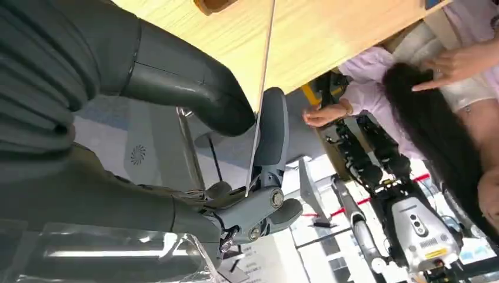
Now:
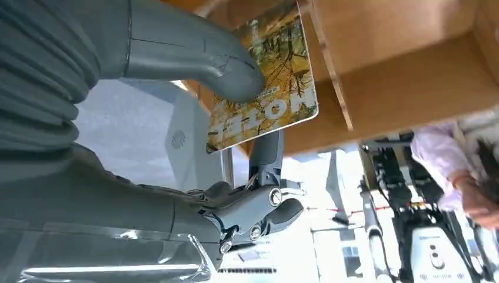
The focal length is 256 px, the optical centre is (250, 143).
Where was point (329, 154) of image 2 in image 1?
[297, 162]
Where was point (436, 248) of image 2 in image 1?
[416, 217]
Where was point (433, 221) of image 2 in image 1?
[407, 194]
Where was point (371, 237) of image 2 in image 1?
[355, 224]
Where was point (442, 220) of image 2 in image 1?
[414, 190]
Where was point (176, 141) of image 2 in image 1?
[136, 157]
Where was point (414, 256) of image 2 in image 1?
[399, 231]
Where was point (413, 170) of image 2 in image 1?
[377, 149]
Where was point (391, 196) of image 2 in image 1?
[364, 178]
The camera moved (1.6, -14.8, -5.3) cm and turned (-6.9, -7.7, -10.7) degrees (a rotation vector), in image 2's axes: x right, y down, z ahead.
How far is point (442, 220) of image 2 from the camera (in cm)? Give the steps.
Same point in image 1: (414, 190)
Lens distortion: small
Corrected for the turn = (414, 190) rotated by (6.9, 7.7, 10.7) degrees = (452, 197)
Disparity in y = 197 − 220 = -23 px
Pixels from centre = 197 − 143 = 54 px
Depth = (focal length × move down − pixels from centre × move ahead) ÷ disparity = (256 × (-14.8) − 54 × (-5.3)) ÷ (-23) = (-3788.8 − (-286.2)) ÷ (-23) = -3502.6 ÷ (-23) = 152.3 cm
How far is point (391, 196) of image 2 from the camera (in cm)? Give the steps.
Same point in image 1: (364, 178)
Lens distortion: small
Corrected for the turn = (364, 178) rotated by (6.9, 7.7, 10.7) degrees = (400, 173)
Disparity in y = 173 − 196 = -23 px
Pixels from centre = 173 − 143 = 30 px
Depth = (focal length × move down − pixels from centre × move ahead) ÷ disparity = (256 × (-14.8) − 30 × (-5.3)) ÷ (-23) = (-3788.8 − (-159)) ÷ (-23) = -3629.8 ÷ (-23) = 157.8 cm
